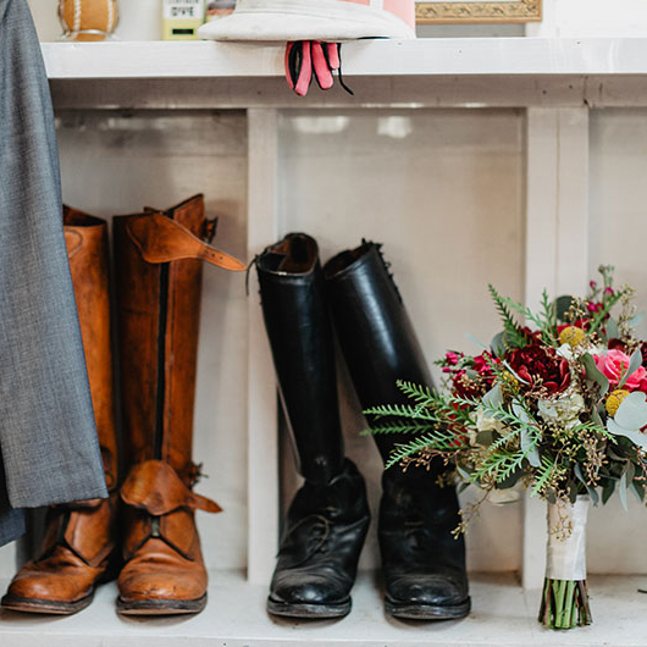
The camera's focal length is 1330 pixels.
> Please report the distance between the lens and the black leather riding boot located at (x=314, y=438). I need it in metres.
1.51 m
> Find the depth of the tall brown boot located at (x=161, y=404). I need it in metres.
1.56 m
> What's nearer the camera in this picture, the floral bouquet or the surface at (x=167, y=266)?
the floral bouquet
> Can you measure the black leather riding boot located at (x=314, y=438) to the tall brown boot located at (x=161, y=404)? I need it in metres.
0.19 m
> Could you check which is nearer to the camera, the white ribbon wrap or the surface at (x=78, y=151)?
the white ribbon wrap
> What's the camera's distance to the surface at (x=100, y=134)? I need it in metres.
1.63 m
